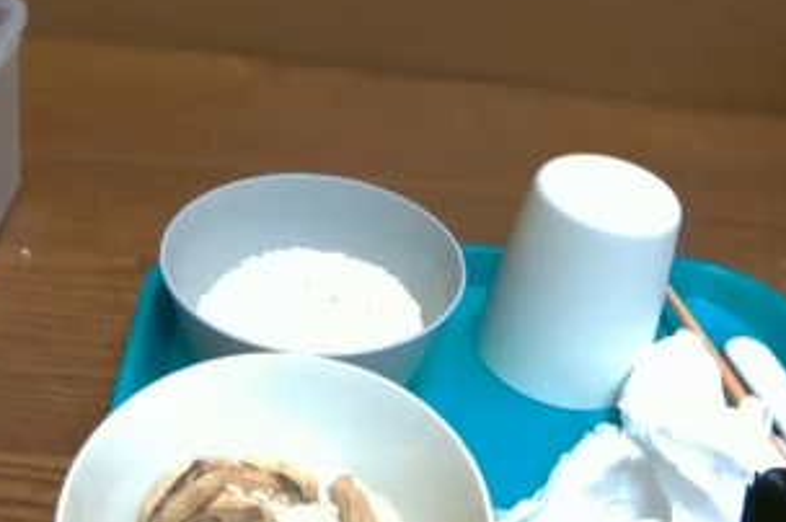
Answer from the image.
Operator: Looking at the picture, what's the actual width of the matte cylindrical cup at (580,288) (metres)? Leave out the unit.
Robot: 0.063
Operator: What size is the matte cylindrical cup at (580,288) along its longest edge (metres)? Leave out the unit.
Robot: 0.101
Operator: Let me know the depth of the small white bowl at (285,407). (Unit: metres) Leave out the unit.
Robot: 0.283
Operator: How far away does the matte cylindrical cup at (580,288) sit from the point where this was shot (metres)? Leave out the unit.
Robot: 0.315
